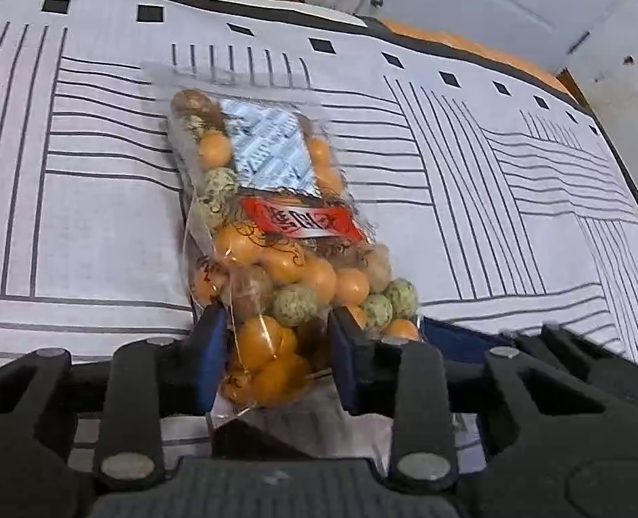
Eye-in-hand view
1. Is the spot at pixel [293, 174] more distant from the camera than 0.3 metres?
No.
2. Tell me how far into the scene the spot at pixel [281, 374] sits, measured from the camera. Use m. Reply in plain English.
0.144 metres or so.
3. If I'm looking through this camera, how far away is the spot at pixel [126, 320] (m)? Reply in plain English.
The spot at pixel [126, 320] sits about 0.168 metres away.
4. Determine whether the spot at pixel [394, 283] is located at a distance greater than 0.4 metres from the camera.
No.
5. What's the 3D distance the spot at pixel [126, 320] to the spot at pixel [173, 207] (m)? Reply in plain English.
Looks like 0.053 metres.
6. dist the spot at pixel [293, 174] to the spot at pixel [281, 374] (m)? Reply in plain English.
Around 0.076 metres, point to point.
